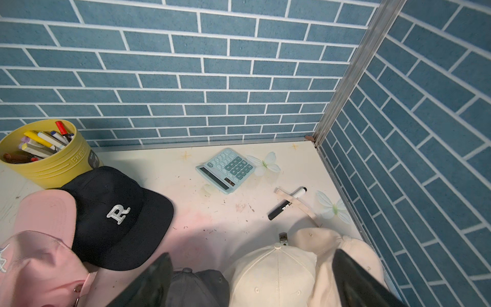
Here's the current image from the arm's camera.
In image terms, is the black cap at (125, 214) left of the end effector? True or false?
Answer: True
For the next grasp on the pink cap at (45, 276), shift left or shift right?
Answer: Left
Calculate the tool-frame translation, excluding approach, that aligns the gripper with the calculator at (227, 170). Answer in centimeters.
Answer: 6.4cm to the left / 17.2cm down
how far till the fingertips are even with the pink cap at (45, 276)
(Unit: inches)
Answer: 3.9in
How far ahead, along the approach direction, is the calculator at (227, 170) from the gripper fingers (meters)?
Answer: 0.389m
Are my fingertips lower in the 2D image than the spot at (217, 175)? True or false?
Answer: True
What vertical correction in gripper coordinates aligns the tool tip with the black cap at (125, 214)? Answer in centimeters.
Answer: 17.6cm down
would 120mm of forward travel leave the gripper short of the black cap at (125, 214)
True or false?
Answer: True
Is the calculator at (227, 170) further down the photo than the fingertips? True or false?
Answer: False
